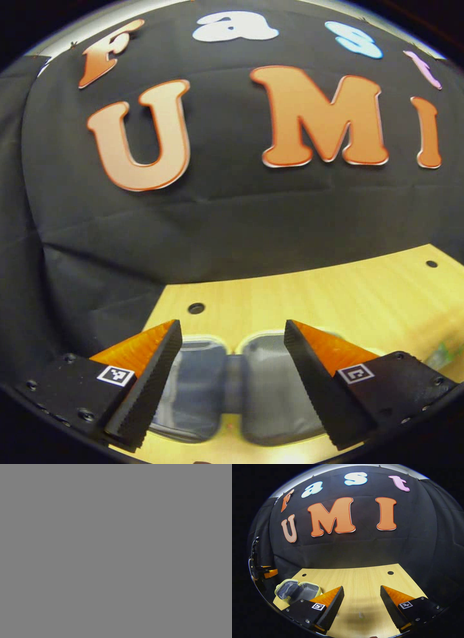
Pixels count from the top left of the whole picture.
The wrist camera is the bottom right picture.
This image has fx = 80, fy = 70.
In this photo, does the spot at (368, 497) lie less than 100 cm from the point the shot was taken from? Return a boolean.
Answer:
true
In this photo, does the spot at (386, 583) lie less than 90 cm from the point the shot was taken from? Return a boolean.
Answer:
true
In this photo, does the spot at (414, 529) lie less than 19 cm from the point the shot was taken from? Return a boolean.
Answer:
false
In this photo, does the spot at (313, 562) lie less than 50 cm from the point the shot was taken from? Return a boolean.
Answer:
false
In this photo, does the spot at (351, 562) lie less than 100 cm from the point the shot was taken from? Return a boolean.
Answer:
true
In this photo, does the spot at (403, 534) lie less than 20 cm from the point the shot was taken from? Return a boolean.
Answer:
false
What is the Euclidean distance between the spot at (351, 562) and the spot at (386, 583), in centimetres? Roughly is fine. Use a full sentence.
Answer:
Between the spot at (351, 562) and the spot at (386, 583), the distance is 36 cm.
